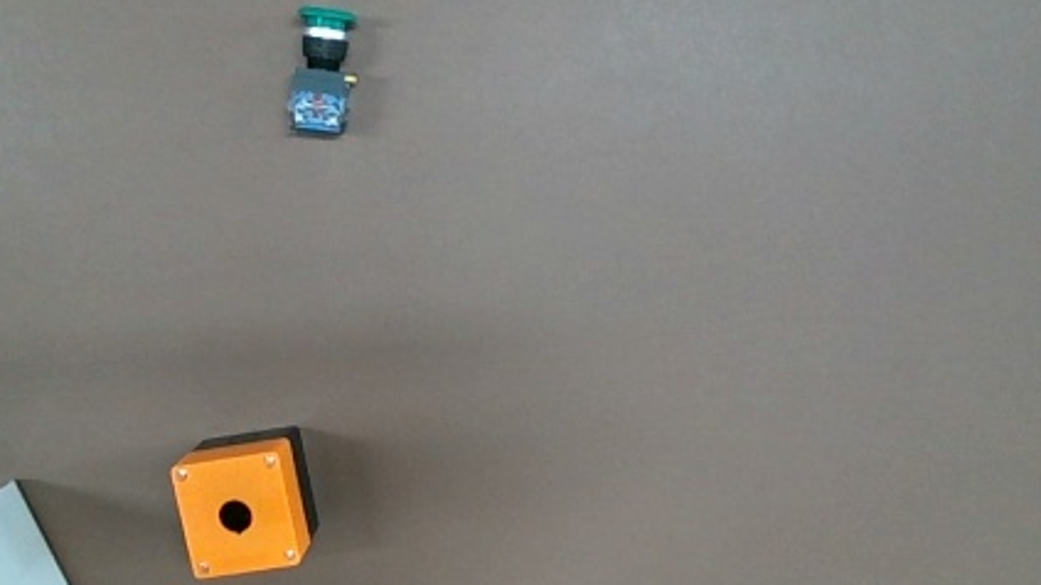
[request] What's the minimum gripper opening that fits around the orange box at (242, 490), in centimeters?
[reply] About 8.5 centimeters.
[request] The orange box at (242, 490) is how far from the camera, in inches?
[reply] About 24.2 inches.
